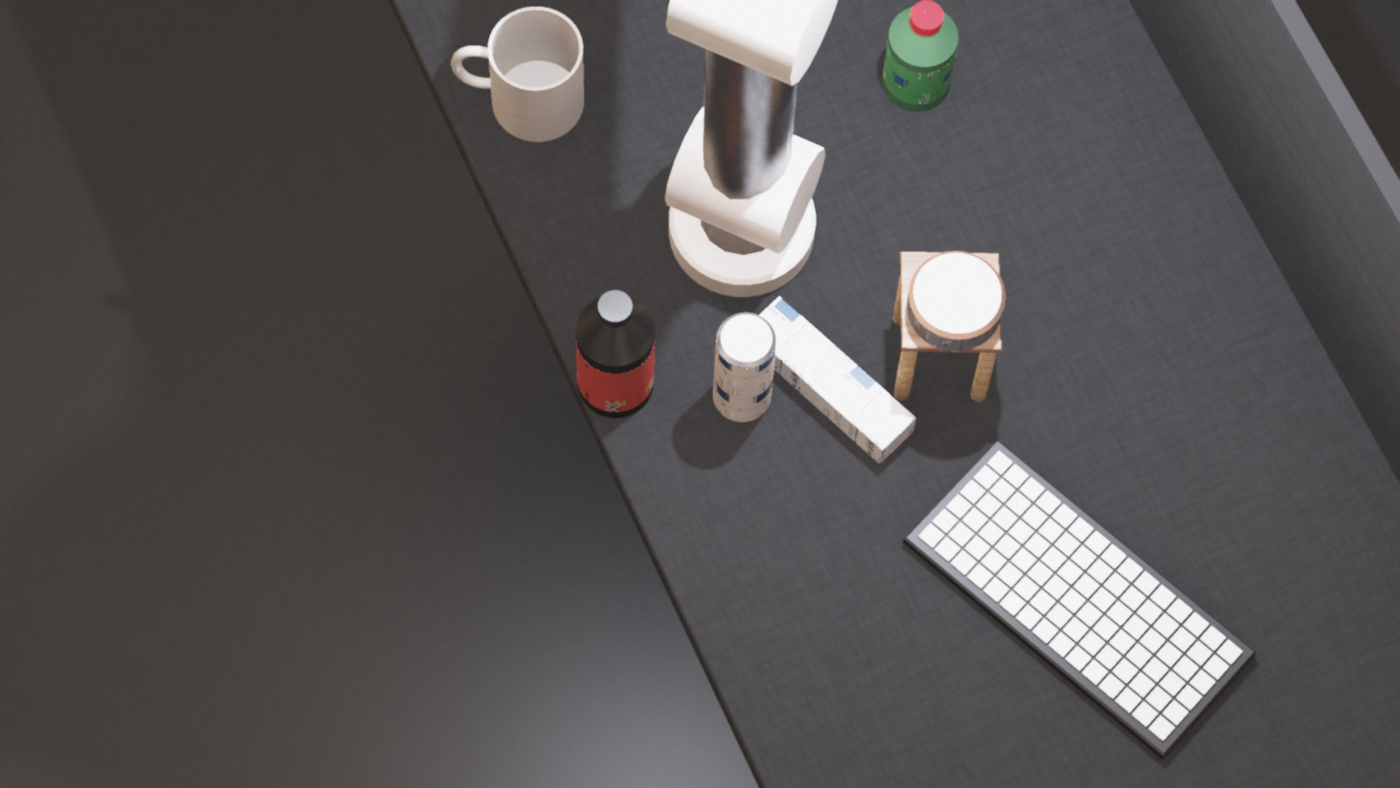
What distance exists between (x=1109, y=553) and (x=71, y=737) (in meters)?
1.240

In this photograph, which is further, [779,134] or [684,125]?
[684,125]

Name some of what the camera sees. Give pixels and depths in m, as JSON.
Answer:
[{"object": "bottle", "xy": [615, 355], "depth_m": 3.105}]

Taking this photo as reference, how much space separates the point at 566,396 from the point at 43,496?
58.8 cm

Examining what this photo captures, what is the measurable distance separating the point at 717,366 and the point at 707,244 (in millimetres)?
159

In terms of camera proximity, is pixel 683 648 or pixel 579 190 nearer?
pixel 579 190

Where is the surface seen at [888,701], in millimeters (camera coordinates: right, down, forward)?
(166, 271, 3123)

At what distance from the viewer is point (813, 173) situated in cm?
317.9

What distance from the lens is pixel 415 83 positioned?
411.2 centimetres

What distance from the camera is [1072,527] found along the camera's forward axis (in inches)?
124.86

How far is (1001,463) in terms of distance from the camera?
3.194 m

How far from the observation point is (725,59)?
2908 millimetres

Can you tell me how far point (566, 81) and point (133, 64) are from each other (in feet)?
3.378

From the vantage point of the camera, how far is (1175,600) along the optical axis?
315.0cm

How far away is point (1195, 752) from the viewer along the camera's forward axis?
3.110 metres

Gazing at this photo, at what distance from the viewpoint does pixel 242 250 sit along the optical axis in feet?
13.206

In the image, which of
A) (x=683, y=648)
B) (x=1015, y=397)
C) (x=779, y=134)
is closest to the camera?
(x=779, y=134)

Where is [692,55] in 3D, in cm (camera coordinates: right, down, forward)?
(-0.7, -32.2, 336.8)
